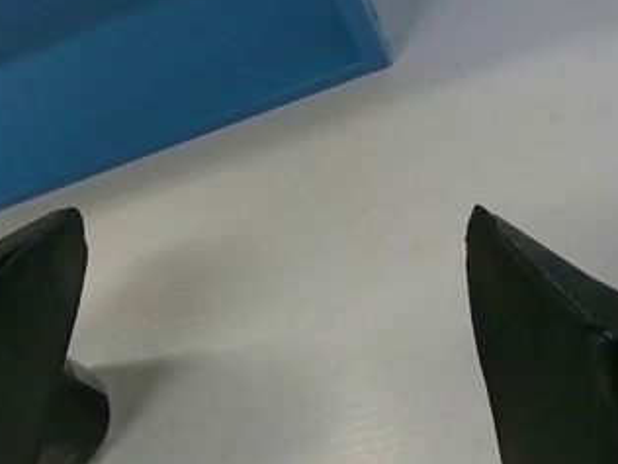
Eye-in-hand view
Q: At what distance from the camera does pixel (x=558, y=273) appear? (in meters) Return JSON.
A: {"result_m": 0.11}
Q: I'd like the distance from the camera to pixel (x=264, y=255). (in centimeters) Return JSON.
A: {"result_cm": 41}
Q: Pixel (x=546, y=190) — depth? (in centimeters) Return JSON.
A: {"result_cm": 37}
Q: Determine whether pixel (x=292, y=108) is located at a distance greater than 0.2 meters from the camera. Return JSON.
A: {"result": true}
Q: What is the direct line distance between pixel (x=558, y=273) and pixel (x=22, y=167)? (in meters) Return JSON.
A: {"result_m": 0.43}
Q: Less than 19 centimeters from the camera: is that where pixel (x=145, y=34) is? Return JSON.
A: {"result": false}
